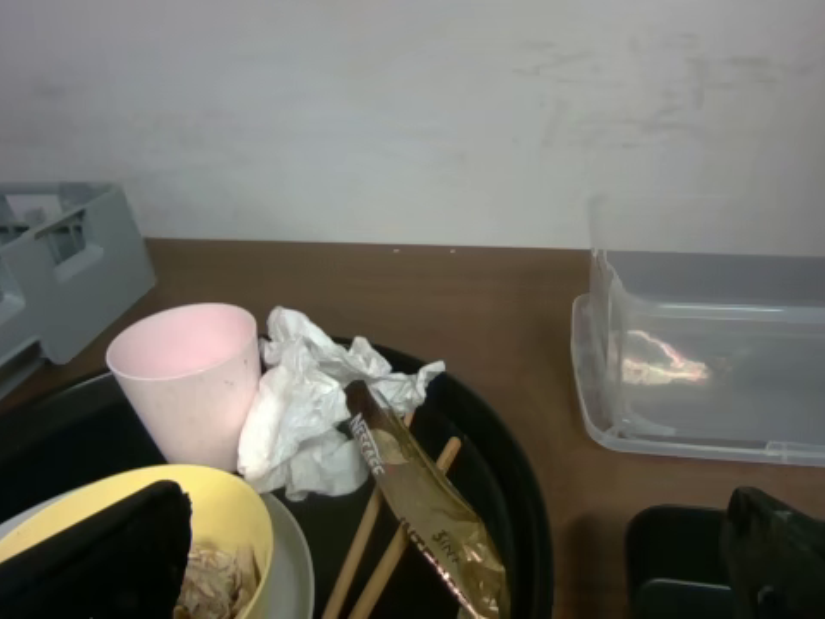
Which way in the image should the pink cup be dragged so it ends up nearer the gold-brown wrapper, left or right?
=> right
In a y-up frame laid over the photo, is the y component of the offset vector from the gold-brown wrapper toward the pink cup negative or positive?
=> positive
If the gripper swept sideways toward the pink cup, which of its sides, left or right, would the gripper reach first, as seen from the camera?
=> right
